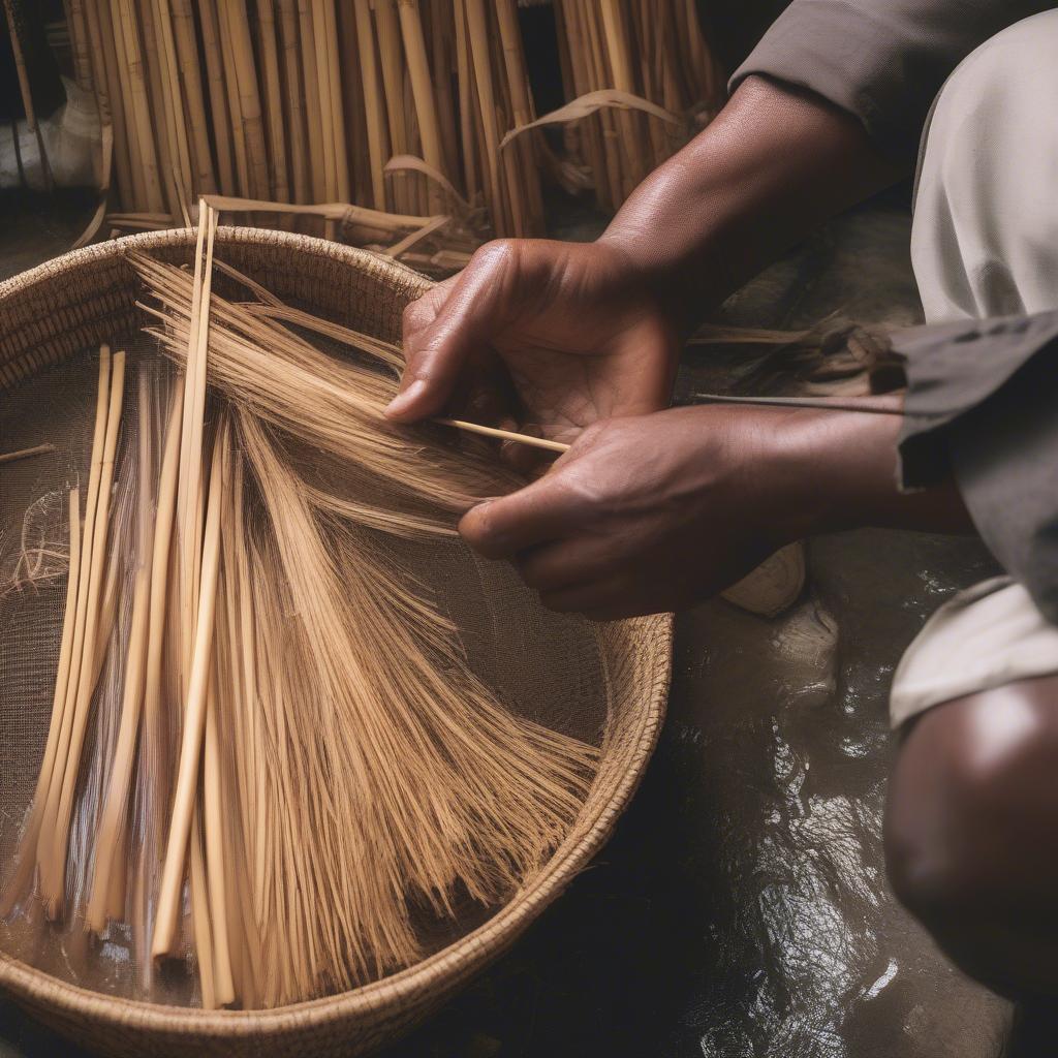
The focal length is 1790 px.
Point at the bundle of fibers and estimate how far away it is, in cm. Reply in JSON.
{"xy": [364, 673], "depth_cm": 83.1}
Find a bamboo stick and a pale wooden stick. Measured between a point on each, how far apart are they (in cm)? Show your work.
Bamboo stick: at (88, 649), depth ≈ 83.7 cm
Pale wooden stick: at (212, 772), depth ≈ 78.9 cm
Gap across the image ≈ 8.4 cm
Depth gap = 83.7 − 78.9 = 4.8 cm
Distance = √(gap across the image² + depth gap²) = √(8.4² + 4.8²) = 9.7 cm
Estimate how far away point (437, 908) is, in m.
0.79
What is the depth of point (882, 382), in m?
0.70
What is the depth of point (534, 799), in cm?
82.8
